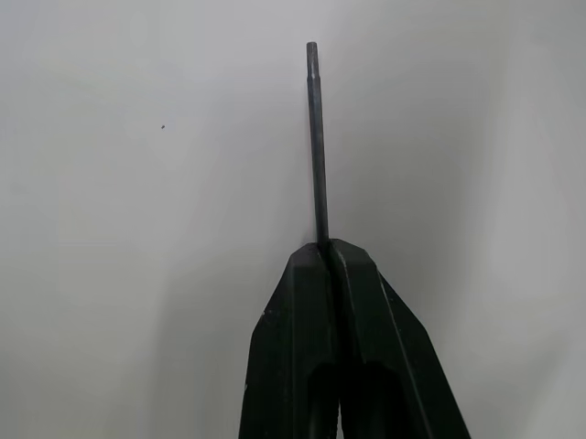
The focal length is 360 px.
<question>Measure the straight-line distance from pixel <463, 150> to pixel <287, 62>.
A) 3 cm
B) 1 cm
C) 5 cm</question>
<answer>C</answer>
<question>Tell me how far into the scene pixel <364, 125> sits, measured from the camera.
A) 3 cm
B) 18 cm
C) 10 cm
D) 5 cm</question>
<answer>C</answer>
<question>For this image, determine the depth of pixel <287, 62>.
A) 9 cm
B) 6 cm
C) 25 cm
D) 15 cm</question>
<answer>A</answer>
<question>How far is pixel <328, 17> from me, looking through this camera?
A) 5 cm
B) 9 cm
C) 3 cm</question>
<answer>B</answer>
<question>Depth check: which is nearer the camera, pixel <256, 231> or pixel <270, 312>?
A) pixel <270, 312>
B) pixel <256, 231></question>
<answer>A</answer>
